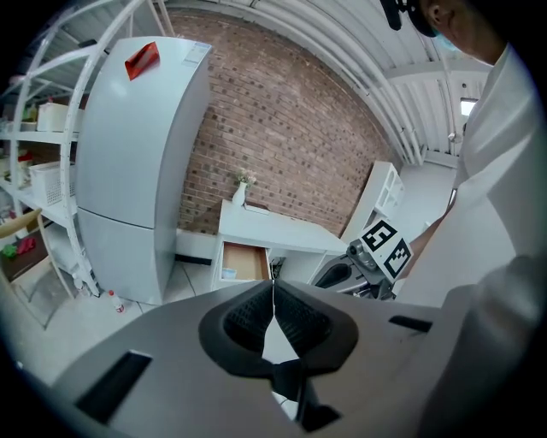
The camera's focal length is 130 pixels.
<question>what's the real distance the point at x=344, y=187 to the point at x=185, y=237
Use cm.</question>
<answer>211 centimeters</answer>
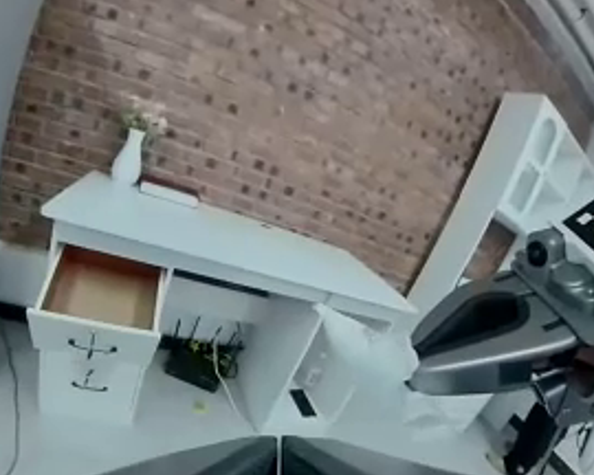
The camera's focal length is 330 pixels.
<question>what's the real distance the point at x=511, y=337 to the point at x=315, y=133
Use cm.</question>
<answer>152 centimeters</answer>
